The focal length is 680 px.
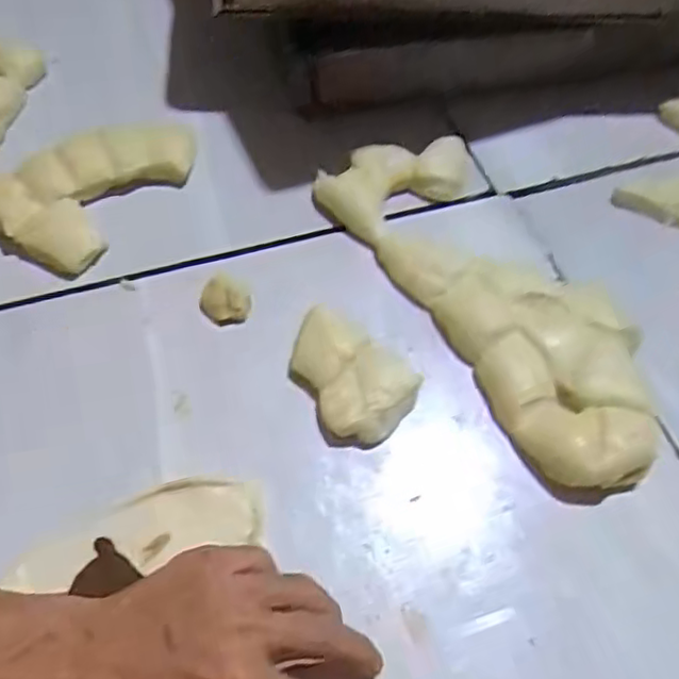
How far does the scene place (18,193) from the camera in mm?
457

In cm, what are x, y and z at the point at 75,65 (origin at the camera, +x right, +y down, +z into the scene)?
(-42.4, -43.9, 106.0)

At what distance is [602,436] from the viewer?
0.397 metres

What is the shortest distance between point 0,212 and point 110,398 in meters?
0.150

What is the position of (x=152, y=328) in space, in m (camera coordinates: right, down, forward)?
(-0.123, -0.007, 0.439)

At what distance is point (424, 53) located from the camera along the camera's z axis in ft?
1.685

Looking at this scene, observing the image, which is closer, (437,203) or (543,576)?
(543,576)

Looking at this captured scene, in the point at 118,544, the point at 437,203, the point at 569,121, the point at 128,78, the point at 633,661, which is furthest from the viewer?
the point at 128,78

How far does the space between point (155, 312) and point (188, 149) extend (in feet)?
0.427

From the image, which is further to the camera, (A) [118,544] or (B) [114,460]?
(B) [114,460]

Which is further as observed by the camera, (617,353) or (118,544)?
(617,353)

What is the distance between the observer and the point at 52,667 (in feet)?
0.907

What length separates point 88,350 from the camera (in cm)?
43.8

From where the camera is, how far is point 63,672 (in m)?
0.276

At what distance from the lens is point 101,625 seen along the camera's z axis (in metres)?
0.289

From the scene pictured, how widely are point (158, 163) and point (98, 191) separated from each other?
47 mm

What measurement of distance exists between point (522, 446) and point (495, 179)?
8.77 inches

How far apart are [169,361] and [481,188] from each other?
0.269 metres

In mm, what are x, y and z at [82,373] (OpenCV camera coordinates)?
(-170, 22, 439)

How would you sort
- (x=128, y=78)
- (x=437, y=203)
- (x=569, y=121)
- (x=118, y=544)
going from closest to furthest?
(x=118, y=544), (x=437, y=203), (x=569, y=121), (x=128, y=78)

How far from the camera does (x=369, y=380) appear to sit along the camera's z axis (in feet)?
1.344

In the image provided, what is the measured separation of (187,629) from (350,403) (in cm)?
15.8

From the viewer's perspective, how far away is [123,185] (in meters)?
0.480
